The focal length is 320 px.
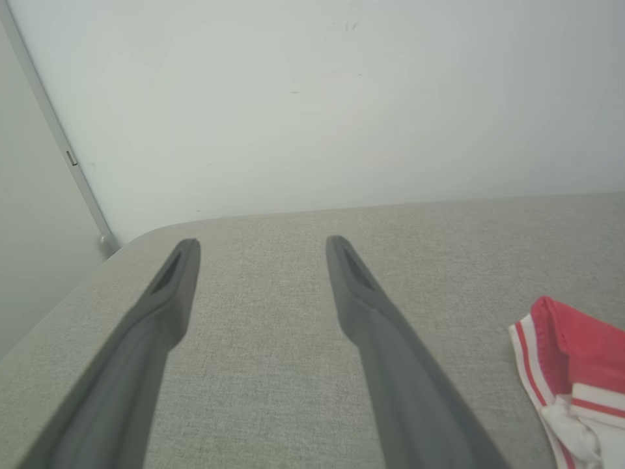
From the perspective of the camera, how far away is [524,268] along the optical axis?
0.312 meters

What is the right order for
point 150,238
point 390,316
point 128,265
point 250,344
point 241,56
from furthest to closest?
point 241,56 → point 150,238 → point 128,265 → point 250,344 → point 390,316

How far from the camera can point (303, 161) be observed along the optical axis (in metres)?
0.654

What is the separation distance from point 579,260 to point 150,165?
762 millimetres

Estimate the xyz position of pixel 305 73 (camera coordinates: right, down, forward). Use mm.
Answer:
(-14, -294, 571)

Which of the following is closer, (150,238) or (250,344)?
(250,344)

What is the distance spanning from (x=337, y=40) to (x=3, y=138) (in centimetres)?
67.2

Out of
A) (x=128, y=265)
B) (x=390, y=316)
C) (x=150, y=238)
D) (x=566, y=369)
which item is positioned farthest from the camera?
(x=150, y=238)

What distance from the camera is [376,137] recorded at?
61.3 centimetres

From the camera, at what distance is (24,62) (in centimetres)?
58.0

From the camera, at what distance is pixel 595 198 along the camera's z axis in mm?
424

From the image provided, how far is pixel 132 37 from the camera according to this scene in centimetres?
56.6

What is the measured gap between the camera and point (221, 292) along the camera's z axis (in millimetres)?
331

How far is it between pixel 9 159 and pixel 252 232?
55.7 centimetres

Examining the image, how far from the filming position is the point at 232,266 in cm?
37.3

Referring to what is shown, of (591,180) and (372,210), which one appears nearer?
(372,210)

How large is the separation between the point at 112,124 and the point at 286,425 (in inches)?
28.79

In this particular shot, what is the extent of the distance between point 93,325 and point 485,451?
37.5 cm

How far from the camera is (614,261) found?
12.05 inches

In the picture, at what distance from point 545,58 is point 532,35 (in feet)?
0.144

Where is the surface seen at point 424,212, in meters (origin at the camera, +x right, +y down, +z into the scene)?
(0.150, -0.031, 0.446)

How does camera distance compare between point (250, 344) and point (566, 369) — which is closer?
point (566, 369)

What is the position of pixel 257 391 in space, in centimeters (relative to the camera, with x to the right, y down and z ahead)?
(-4.0, 11.4, 23.1)
